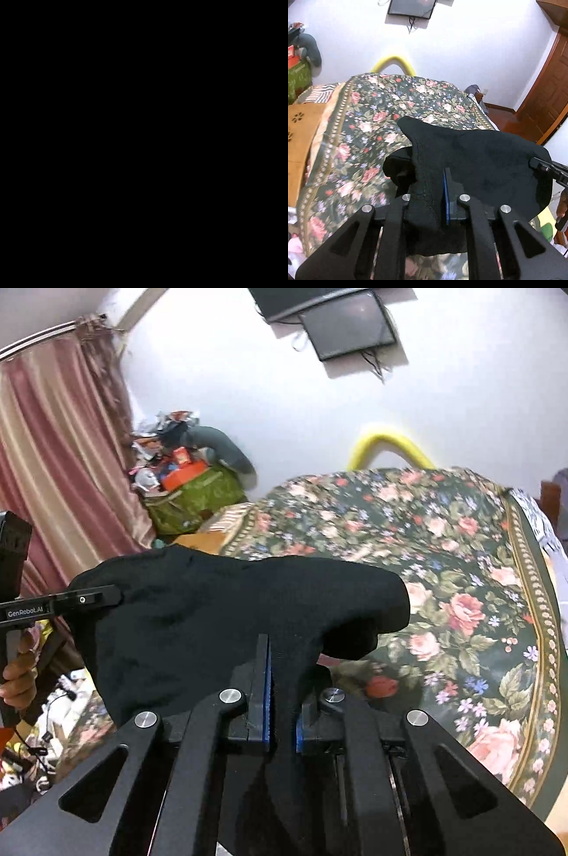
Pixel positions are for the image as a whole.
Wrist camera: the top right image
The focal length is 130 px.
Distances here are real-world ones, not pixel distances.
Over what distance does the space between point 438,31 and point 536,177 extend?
1.430 meters

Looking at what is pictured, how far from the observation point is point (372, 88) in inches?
21.29

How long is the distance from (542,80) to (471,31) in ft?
4.780

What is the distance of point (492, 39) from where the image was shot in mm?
1091

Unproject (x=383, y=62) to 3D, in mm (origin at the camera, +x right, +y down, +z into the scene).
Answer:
(-473, -795, 1146)

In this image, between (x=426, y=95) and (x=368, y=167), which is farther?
(x=426, y=95)

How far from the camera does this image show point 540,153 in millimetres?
207

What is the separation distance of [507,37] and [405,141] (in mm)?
1798

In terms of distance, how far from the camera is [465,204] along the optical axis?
0.072 metres

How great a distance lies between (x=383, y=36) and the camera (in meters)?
0.934

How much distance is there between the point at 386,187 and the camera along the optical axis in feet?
0.891

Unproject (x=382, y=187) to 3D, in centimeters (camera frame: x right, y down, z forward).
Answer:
(-10.3, 10.4, 27.0)

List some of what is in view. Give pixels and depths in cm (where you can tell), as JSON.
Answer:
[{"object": "floral bedspread", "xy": [367, 120], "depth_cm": 48.9}, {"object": "wooden door", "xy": [561, 86]}, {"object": "black garment", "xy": [479, 159]}]

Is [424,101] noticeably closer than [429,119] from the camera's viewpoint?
No

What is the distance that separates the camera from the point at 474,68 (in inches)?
55.55

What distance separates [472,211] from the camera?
0.212ft

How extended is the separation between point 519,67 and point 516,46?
37.4 cm
